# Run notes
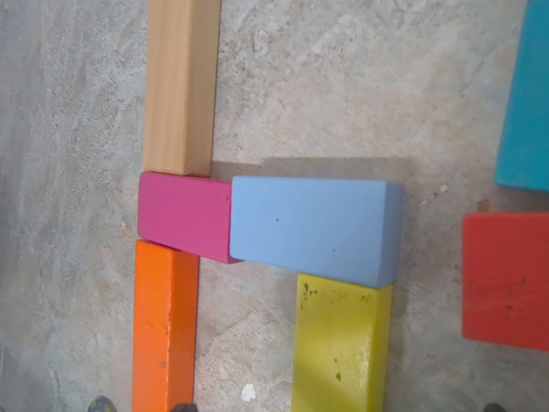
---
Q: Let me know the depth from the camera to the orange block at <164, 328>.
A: 15.9 centimeters from the camera.
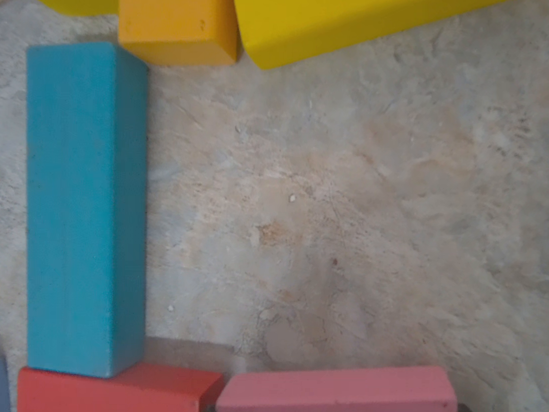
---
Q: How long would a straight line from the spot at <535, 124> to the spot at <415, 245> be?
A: Best guess: 4.5 centimeters.
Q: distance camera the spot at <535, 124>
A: It's 8.2 centimeters away.
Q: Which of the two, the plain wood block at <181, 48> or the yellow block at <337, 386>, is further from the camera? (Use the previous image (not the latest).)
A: The plain wood block is more distant.
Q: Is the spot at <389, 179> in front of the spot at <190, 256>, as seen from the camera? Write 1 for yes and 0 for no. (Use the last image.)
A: 1
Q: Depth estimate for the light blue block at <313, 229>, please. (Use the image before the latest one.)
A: Approximately 10.5 centimeters.
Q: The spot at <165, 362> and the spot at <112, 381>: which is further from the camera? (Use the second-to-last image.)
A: The spot at <112, 381>, I'd say.
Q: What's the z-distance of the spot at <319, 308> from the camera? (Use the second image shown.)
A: Its depth is about 10.1 centimeters.
